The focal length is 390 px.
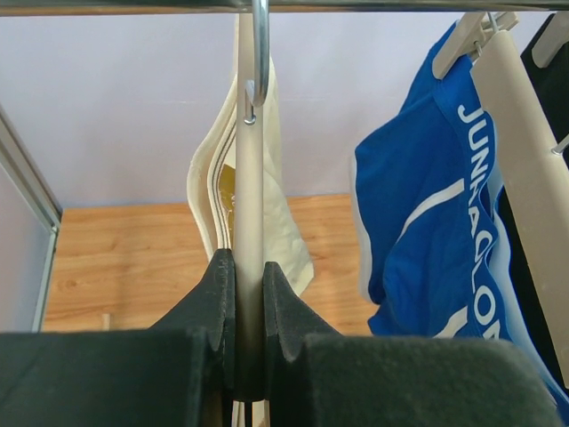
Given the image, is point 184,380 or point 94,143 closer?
point 184,380

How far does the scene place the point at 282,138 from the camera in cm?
62.1

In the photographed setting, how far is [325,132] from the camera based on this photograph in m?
0.634

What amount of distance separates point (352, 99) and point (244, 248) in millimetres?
508

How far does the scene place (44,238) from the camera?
0.635 meters

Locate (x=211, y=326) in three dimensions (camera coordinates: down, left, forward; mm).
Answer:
(24, 16, 81)

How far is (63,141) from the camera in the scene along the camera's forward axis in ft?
1.820

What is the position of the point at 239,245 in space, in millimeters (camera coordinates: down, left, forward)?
(11, 15, 124)

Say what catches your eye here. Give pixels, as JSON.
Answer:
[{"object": "cream fabric", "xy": [277, 205]}]

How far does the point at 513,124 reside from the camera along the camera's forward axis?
0.210 metres

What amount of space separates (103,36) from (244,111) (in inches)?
15.99

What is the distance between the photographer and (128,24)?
0.435 m

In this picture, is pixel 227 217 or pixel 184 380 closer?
pixel 184 380

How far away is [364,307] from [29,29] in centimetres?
60.8

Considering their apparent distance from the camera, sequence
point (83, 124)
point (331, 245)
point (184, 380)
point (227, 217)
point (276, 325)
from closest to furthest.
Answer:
point (184, 380)
point (276, 325)
point (227, 217)
point (83, 124)
point (331, 245)

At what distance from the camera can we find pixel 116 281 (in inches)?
24.05

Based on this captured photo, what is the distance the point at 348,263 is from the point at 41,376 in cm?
68.0

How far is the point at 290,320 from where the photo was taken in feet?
0.283
